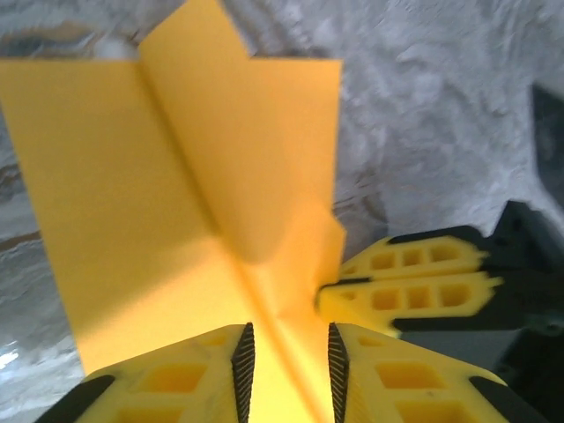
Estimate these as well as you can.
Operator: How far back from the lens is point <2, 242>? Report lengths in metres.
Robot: About 0.078 m.
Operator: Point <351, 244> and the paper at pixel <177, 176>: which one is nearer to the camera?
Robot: It looks like the paper at pixel <177, 176> is nearer.
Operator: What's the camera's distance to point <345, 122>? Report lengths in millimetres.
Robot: Point <345, 122> sits about 134 mm away.
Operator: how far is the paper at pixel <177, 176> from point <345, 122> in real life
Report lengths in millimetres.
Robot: 69 mm or so.
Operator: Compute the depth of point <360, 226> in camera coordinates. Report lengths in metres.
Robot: It's 0.159 m away.
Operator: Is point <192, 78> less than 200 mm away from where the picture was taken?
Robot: Yes.
